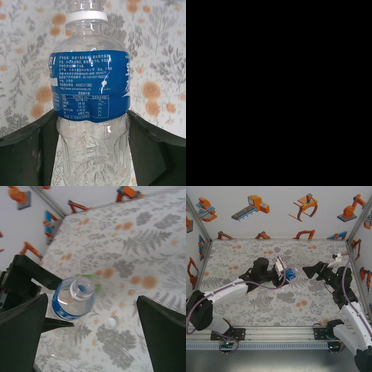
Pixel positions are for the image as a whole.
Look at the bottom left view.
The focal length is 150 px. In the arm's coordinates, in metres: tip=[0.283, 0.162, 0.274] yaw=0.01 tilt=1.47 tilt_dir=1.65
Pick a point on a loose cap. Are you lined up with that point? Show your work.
Loose cap: pixel (112, 322)
Spot straight below the gripper: (162, 342)
Error right in the image ≈ -0.121 m
Error up in the image ≈ 0.064 m
Image right, in the arm's axes = (cos(yaw), sin(yaw)) = (cos(0.01), sin(0.01)) = (1.000, 0.010)
Image up, in the arm's axes = (-sin(yaw), cos(yaw)) = (-0.010, 1.000)
Move = error right × image right + error up × image up = -0.121 × (1.000, 0.010) + 0.064 × (-0.010, 1.000) = (-0.122, 0.063) m
Goal = tip + move = (0.283, 0.162) + (-0.122, 0.063) = (0.161, 0.225) m
Length of the move = √((-0.122)² + 0.063²) = 0.137 m
Lined up (within 0.02 m)? 0.137 ≥ 0.02, so no
